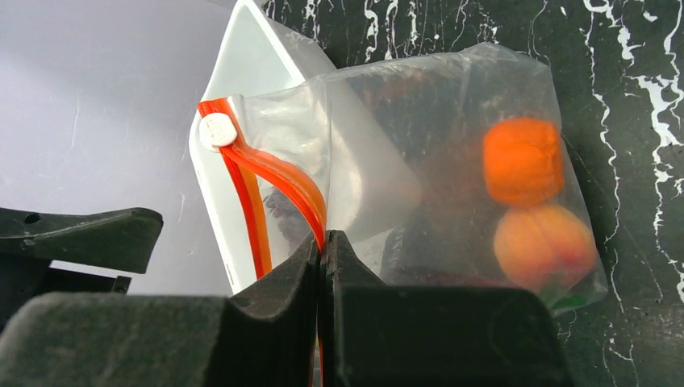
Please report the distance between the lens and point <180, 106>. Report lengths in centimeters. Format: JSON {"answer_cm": 73.8}
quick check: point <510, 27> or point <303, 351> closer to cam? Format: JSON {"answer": "point <303, 351>"}
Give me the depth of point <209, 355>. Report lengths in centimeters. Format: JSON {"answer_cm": 3.5}
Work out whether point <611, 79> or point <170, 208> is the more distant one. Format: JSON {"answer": "point <170, 208>"}
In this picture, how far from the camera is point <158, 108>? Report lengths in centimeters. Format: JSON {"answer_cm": 70.9}
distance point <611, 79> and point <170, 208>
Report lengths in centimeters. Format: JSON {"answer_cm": 72.8}
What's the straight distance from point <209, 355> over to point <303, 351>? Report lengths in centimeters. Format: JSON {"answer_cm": 5.6}
